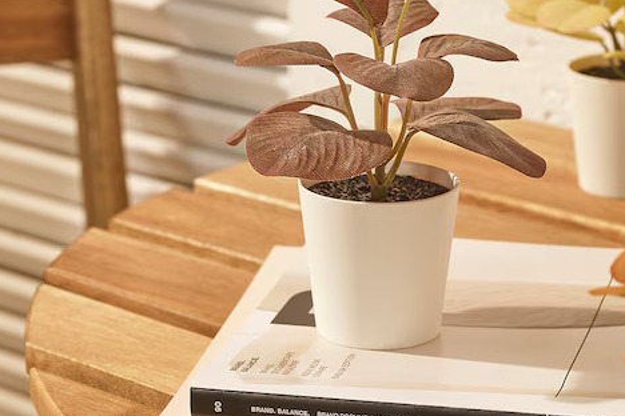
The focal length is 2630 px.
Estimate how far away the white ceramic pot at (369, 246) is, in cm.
100.0
